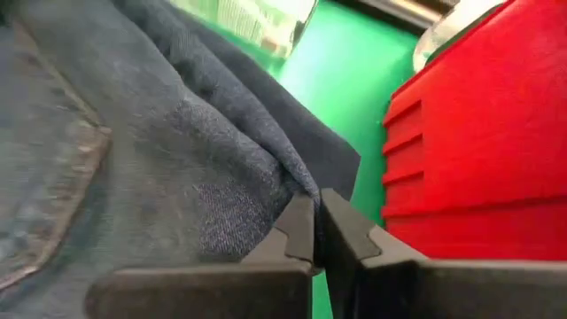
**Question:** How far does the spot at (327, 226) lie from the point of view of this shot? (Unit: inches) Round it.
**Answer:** about 3in

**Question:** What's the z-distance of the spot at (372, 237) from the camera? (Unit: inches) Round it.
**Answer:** about 3in

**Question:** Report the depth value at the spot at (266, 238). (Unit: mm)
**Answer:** about 67mm

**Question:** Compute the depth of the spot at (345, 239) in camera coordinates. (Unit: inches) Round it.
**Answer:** about 3in

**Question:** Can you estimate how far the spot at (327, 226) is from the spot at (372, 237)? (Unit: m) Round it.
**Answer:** about 0.02m

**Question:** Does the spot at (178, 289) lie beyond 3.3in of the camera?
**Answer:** nope

